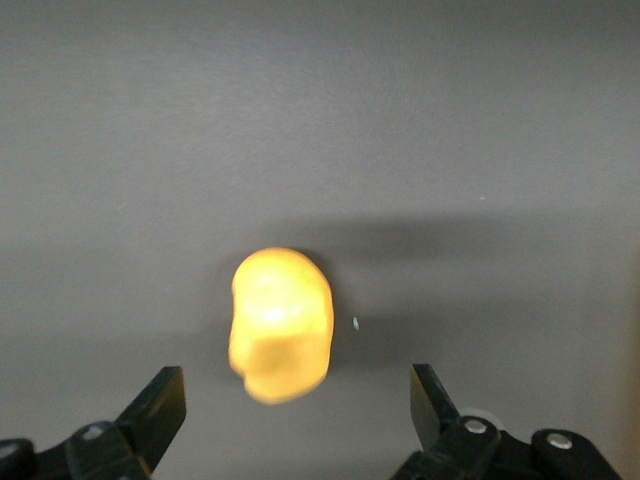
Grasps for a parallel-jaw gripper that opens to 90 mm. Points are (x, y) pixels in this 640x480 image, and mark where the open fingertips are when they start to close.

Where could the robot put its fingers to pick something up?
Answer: [[219, 312], [349, 322]]

